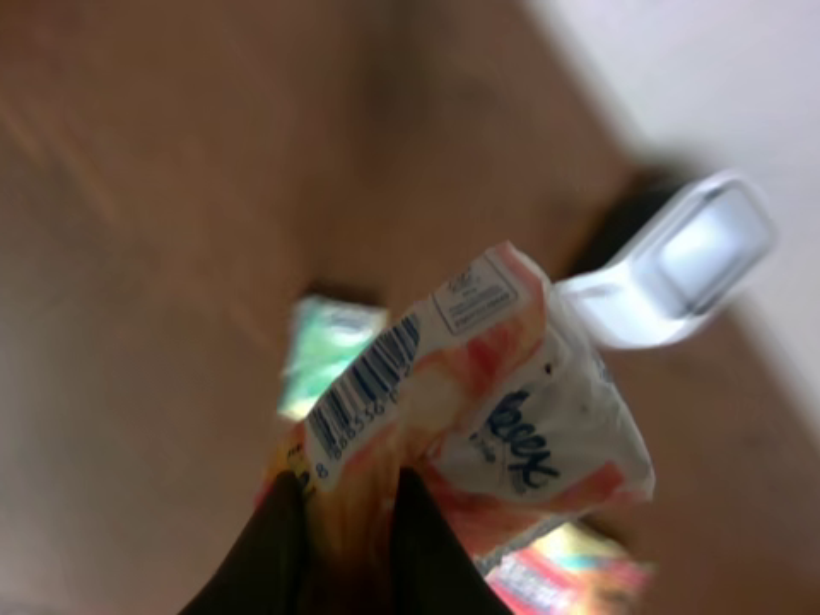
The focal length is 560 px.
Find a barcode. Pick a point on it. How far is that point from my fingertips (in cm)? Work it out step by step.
Where the fingertips would meet: pixel (330, 504), depth ≈ 9.5 cm
Barcode: pixel (349, 409), depth ≈ 8.7 cm
Ahead = object depth − fingertip depth = 8.7 − 9.5 = -0.8 cm
Right of the fingertips ≈ 0.3 cm
Down from the fingertips ≈ -1.8 cm
Total distance = √(ahead² + right² + down²) = √((-0.8)² + 0.3² + (-1.8)²) = 2.0 cm
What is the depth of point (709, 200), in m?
0.391
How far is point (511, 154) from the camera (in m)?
0.428
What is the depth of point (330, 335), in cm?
34.6
